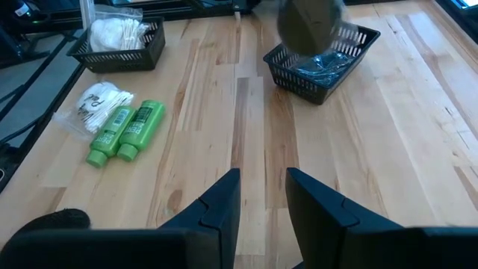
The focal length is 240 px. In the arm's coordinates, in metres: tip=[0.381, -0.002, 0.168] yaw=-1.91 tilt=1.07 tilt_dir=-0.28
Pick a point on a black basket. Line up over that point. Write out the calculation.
Black basket: pixel (279, 58)
Going straight down, the gripper lands at: (275, 265)
Gap right in the picture: about 0.031 m
Gap up in the picture: about 0.278 m
Picture right, in the arm's axes = (cos(yaw), sin(yaw)) = (cos(-1.91), sin(-1.91)) = (-0.333, -0.943)
Picture up, in the arm's axes = (-sin(yaw), cos(yaw)) = (0.943, -0.333)
Move = gap right * picture right + gap up * picture up = 0.031 * (-0.333, -0.943) + 0.278 * (0.943, -0.333) = (0.252, -0.122) m
Target = tip + move = (0.381, -0.002) + (0.252, -0.122) = (0.633, -0.124) m
Length of the move = sqrt(0.252^2 + (-0.122)^2) = 0.280 m
Lined up already (within 0.02 m)? 0.280 >= 0.02, so no
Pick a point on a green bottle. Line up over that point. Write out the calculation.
Green bottle: pixel (135, 138)
Going straight down, the gripper lands at: (275, 265)
Gap right in the picture: about -0.176 m
Gap up in the picture: about 0.154 m
Picture right, in the arm's axes = (cos(yaw), sin(yaw)) = (cos(-1.91), sin(-1.91)) = (-0.333, -0.943)
Picture up, in the arm's axes = (-sin(yaw), cos(yaw)) = (0.943, -0.333)
Move = gap right * picture right + gap up * picture up = -0.176 * (-0.333, -0.943) + 0.154 * (0.943, -0.333) = (0.204, 0.115) m
Target = tip + move = (0.381, -0.002) + (0.204, 0.115) = (0.585, 0.113) m
Length of the move = sqrt(0.204^2 + 0.115^2) = 0.234 m
Lined up already (within 0.02 m)? 0.234 >= 0.02, so no
